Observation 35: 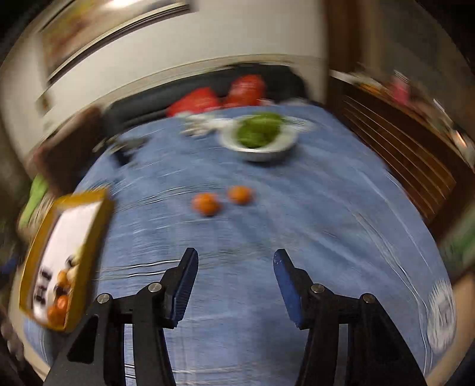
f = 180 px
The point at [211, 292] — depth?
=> 21.0 centimeters.
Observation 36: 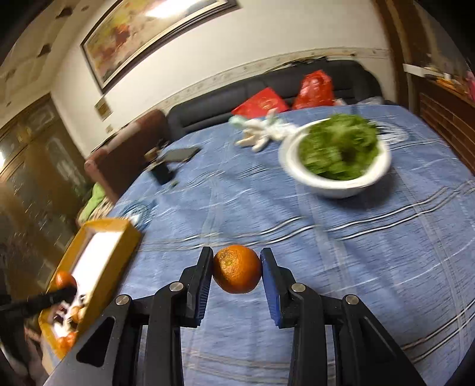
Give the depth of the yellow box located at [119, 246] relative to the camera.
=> 26.5 centimeters.
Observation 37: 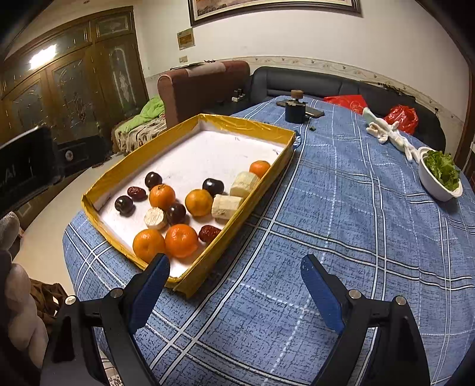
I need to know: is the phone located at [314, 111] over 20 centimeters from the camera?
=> Yes.
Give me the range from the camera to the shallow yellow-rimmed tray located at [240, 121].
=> 35.3 centimeters.
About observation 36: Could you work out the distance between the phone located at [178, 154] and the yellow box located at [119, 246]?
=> 37.3 centimeters.
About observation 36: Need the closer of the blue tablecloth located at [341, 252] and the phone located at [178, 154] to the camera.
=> The blue tablecloth.
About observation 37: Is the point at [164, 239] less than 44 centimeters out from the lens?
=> Yes.
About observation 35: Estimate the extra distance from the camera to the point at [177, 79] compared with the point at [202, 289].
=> 108.9 centimeters.
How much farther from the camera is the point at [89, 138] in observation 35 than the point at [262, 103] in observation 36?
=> 18.3 centimeters.
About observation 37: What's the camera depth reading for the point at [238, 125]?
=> 35.9 centimeters.
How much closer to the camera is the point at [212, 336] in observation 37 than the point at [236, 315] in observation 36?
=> 3.5 centimeters.
